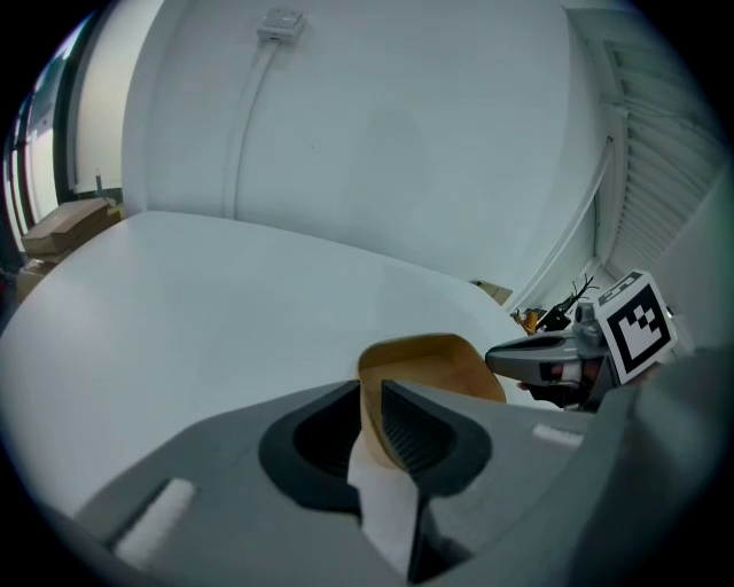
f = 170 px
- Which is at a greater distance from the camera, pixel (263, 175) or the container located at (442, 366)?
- Pixel (263, 175) sits farther back.
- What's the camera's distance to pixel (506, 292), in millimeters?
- 1064 mm.
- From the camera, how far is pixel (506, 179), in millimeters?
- The depth is 486 mm.
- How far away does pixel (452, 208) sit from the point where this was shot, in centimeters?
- Maybe 52.5 cm.
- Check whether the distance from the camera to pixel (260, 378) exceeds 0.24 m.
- no
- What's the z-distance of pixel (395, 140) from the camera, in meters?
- Maybe 0.352 m.
